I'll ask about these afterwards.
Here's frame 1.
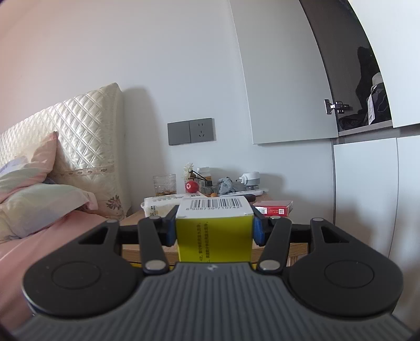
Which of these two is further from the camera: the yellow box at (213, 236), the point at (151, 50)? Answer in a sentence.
I'd go with the point at (151, 50).
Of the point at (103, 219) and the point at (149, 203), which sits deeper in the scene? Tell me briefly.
The point at (103, 219), by depth.
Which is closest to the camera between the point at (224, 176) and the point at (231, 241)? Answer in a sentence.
I'd say the point at (231, 241).
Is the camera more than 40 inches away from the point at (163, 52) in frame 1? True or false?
False
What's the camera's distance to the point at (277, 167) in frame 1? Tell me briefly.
About 28.1 inches from the camera.
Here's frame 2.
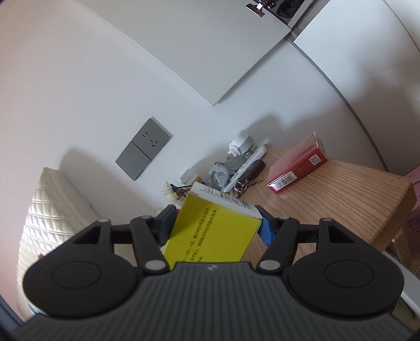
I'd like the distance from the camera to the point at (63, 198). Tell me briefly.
18.8 inches.
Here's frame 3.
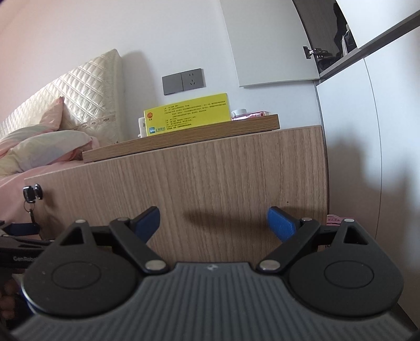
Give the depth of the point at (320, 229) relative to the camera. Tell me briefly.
About 3.2 inches.
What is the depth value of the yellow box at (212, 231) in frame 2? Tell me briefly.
Approximately 4.3 inches.
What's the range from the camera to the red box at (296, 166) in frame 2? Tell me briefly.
About 8.8 inches.
